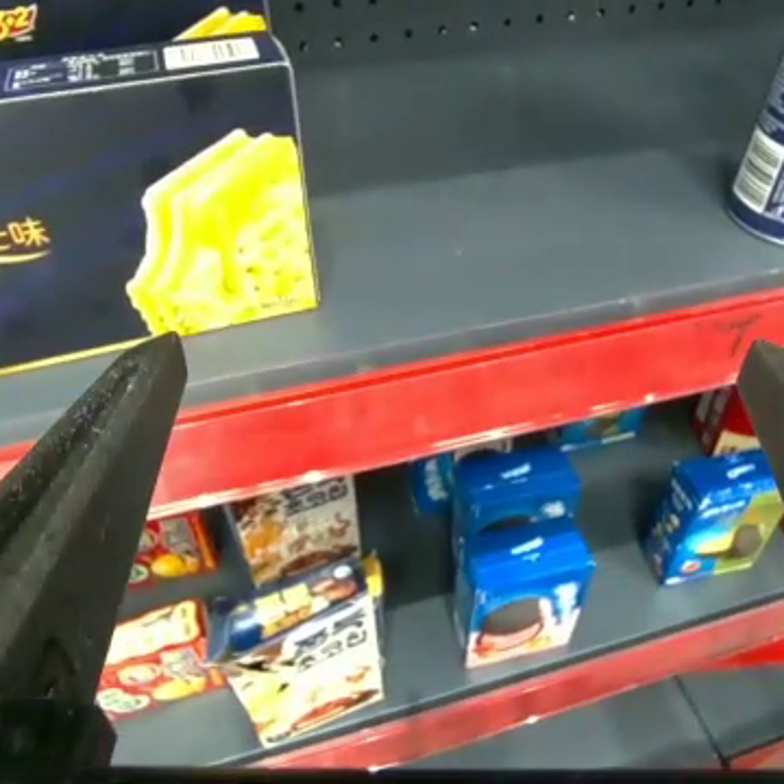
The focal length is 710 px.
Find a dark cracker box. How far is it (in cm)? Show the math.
Location: (35, 205)
Edges: (14, 63), (50, 361)
Size in the image = sqrt((50 - 14)^2 + (361 - 63)^2) = 300 px
Real size: about 10.6 cm
Depth = focal length * real size / size in the image = 710 * 10.6 / 300 = 25.1 cm
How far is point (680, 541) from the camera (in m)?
0.60
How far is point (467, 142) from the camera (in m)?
0.40
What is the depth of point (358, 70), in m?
0.46
